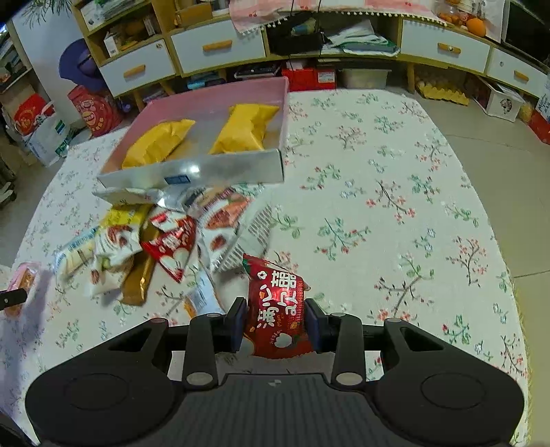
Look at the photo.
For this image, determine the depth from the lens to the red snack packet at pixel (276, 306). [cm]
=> 13 centimetres
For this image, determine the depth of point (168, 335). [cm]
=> 8 centimetres
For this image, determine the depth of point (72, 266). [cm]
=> 25 centimetres
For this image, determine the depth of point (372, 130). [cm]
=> 31 centimetres
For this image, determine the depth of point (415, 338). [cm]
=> 7 centimetres
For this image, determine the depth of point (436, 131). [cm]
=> 30 centimetres
